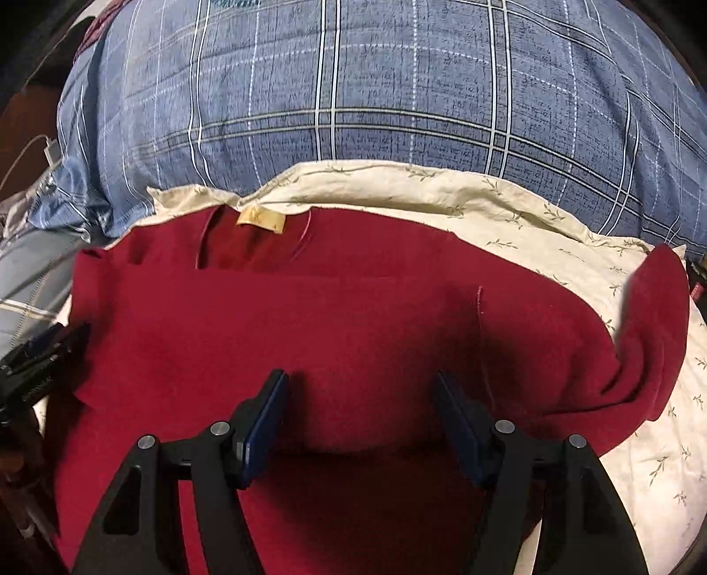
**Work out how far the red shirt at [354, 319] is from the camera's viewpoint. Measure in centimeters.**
13.2 cm

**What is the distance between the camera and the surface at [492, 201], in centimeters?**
21.4 cm

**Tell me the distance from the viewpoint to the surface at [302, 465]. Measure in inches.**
3.9 in

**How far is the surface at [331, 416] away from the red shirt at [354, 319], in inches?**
1.9 in

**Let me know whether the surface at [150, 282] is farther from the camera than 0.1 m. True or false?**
true

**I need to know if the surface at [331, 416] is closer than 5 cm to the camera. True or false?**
false

